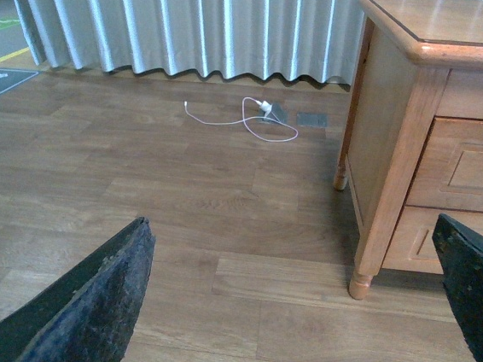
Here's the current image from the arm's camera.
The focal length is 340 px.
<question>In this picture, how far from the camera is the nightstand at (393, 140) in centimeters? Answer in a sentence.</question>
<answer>The camera sees the nightstand at (393, 140) at a depth of 48.1 cm.</answer>
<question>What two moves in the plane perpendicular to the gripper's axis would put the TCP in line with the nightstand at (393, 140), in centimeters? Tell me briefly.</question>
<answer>Shift 18.6 cm to the right and 14.6 cm down.</answer>
